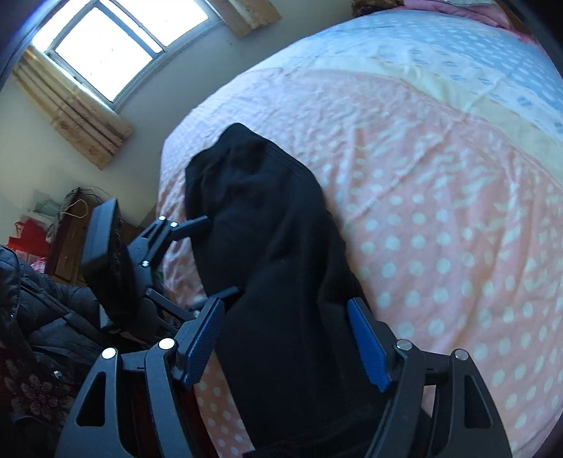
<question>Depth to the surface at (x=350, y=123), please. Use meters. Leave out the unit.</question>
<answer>0.221</answer>
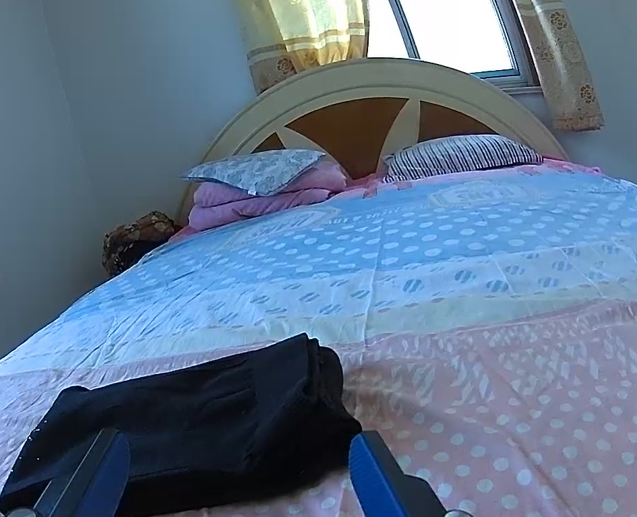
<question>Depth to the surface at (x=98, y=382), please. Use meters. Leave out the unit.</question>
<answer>0.466</answer>
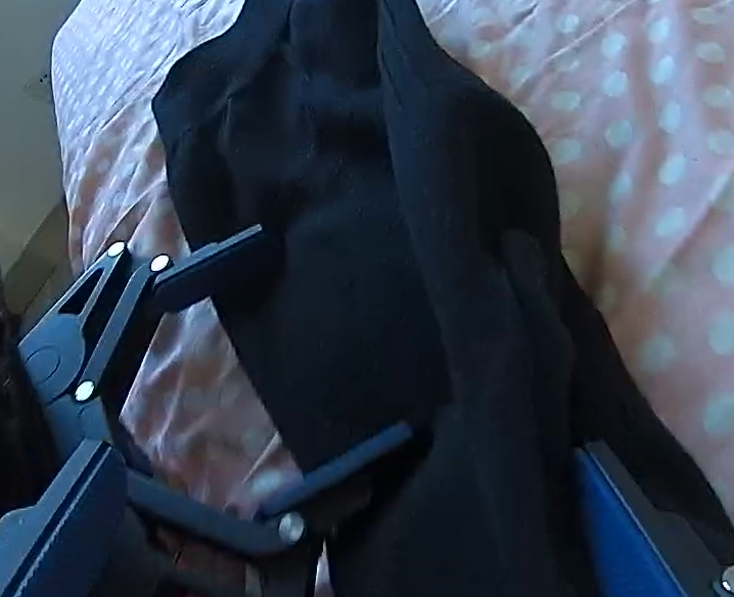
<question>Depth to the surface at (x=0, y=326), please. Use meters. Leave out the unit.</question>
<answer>0.150</answer>
